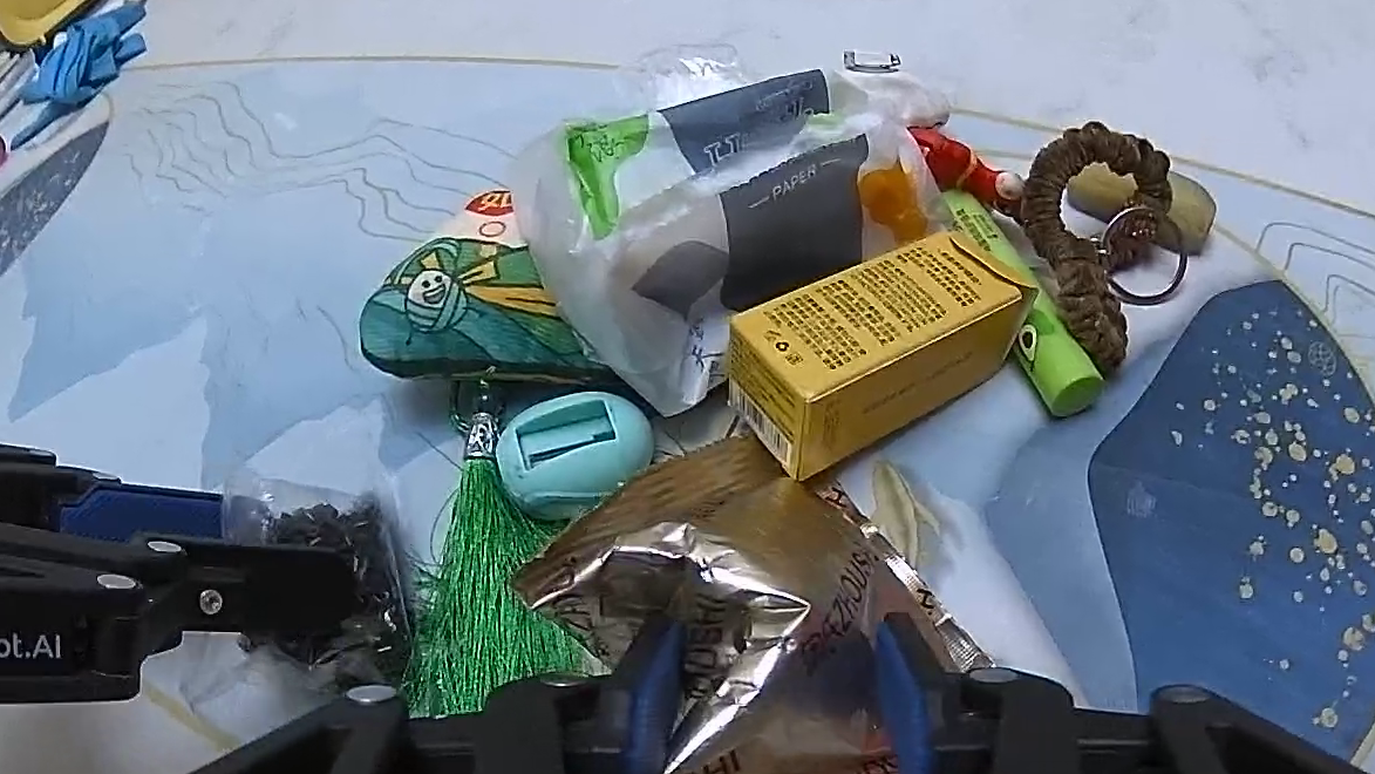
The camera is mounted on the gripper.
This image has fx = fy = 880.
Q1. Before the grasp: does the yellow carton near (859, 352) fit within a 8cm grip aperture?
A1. yes

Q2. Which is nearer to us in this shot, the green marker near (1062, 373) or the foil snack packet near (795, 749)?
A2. It's the foil snack packet.

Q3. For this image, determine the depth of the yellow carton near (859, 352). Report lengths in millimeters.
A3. Depth: 203mm.

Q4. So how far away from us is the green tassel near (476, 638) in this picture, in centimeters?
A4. Close to 19.6cm.

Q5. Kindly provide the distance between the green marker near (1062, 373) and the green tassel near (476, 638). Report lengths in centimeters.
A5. Looks like 16.2cm.

